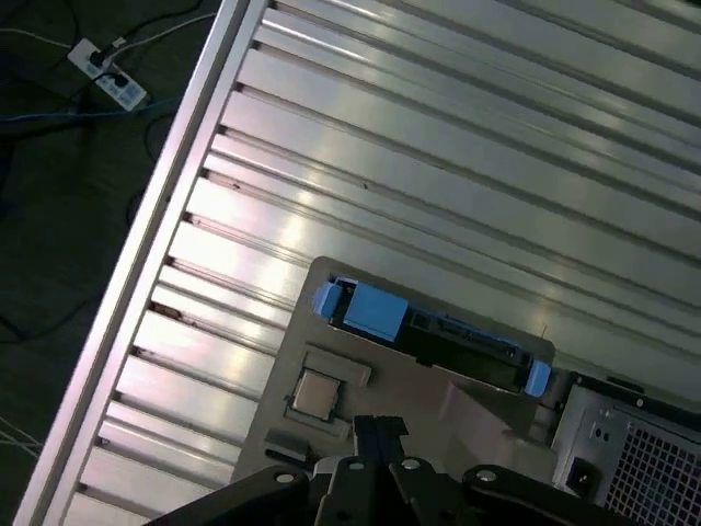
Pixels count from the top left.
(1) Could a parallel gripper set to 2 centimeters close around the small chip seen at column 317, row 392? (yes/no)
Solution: no
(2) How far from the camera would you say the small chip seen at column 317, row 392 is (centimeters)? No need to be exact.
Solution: 34 centimeters
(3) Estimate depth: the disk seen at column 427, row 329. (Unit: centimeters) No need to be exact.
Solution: 21 centimeters
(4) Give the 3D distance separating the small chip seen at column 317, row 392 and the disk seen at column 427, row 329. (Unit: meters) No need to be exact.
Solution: 0.16 meters
